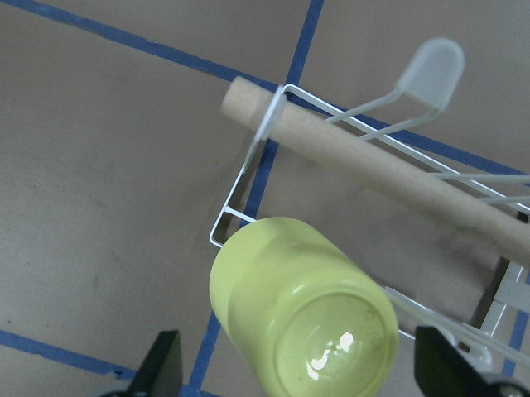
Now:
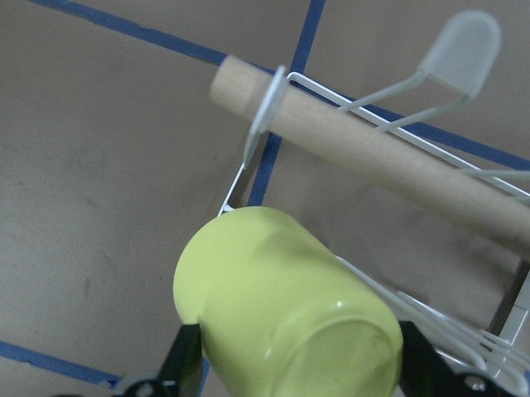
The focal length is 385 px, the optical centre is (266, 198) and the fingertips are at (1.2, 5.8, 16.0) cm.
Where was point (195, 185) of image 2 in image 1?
[197, 188]
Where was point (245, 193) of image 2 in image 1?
[244, 195]
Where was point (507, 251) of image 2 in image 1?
[486, 249]
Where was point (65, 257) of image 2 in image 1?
[76, 255]
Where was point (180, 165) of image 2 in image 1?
[183, 169]
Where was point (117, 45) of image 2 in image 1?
[125, 58]
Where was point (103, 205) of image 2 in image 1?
[111, 206]
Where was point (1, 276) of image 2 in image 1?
[15, 273]
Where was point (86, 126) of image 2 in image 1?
[96, 132]
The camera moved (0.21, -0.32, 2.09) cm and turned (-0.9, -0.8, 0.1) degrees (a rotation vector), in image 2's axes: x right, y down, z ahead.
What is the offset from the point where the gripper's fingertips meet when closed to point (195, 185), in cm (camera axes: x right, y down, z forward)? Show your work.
In image 1: (197, 188)
Lens distortion: small
With the camera's turn undone = (197, 188) rotated by (0.9, 0.8, -0.1) degrees = (202, 182)
Parallax in x = 202 - 195 = 7 px, too small to triangulate
Depth by eye ≈ 26.9 cm
Right of the camera = (x - centre x) * depth / focal length = (195 - 266) * 26.9 / 385 = -5.0 cm
Down from the camera = (y - centre y) * depth / focal length = (185 - 198) * 26.9 / 385 = -0.9 cm
From the fingertips = (right, down, depth) - fingertips = (-5.0, -0.9, 26.9) - (1.2, 5.8, 16.0) = (-6.2, -6.7, 10.9) cm
Would the fingertips close on that exact spot? no
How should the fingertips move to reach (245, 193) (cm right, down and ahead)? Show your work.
In image 1: (244, 195)
Lens distortion: small
With the camera's turn undone = (244, 195) rotated by (0.9, 0.8, -0.1) degrees = (249, 189)
Parallax in x = 249 - 245 = 4 px, too small to triangulate
Depth by eye ≈ 27.0 cm
Right of the camera = (x - centre x) * depth / focal length = (245 - 266) * 27.0 / 385 = -1.5 cm
Down from the camera = (y - centre y) * depth / focal length = (193 - 198) * 27.0 / 385 = -0.4 cm
From the fingertips = (right, down, depth) - fingertips = (-1.5, -0.4, 27.0) - (1.2, 5.8, 16.0) = (-2.7, -6.2, 11.0) cm
Would the fingertips close on that exact spot? no
